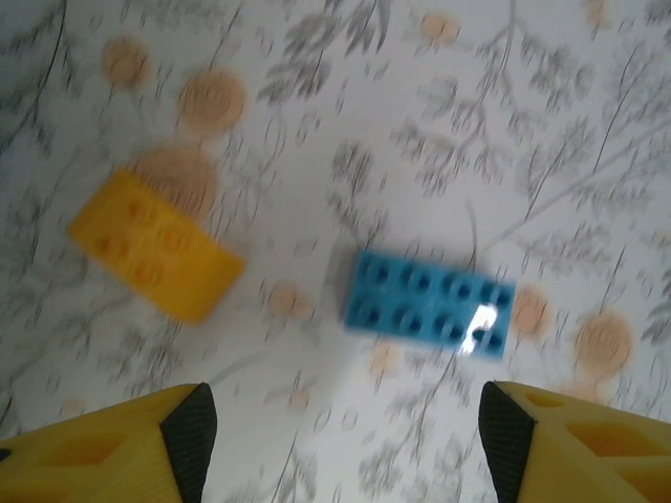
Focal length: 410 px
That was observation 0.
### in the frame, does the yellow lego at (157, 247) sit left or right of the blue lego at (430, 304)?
left

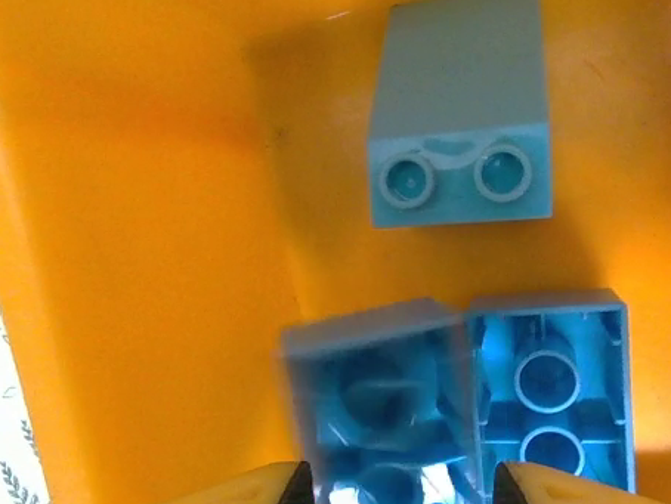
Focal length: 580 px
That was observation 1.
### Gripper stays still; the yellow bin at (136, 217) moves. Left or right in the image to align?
right

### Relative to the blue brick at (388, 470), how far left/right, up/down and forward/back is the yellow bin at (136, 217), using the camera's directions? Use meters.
0.04m left / 0.04m up / 0.01m back

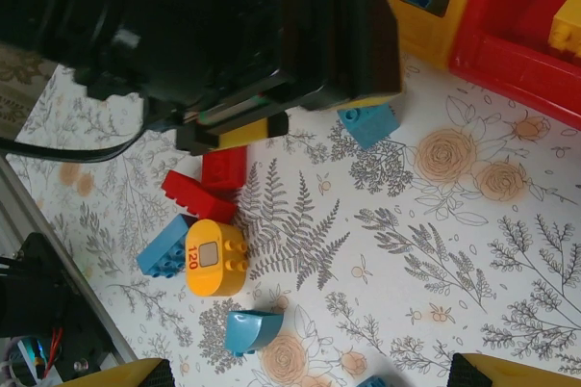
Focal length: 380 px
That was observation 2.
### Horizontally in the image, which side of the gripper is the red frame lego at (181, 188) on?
left

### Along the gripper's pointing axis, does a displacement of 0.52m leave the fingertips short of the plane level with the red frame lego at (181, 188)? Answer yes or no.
no

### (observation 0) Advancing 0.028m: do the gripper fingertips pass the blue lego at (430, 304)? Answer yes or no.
no

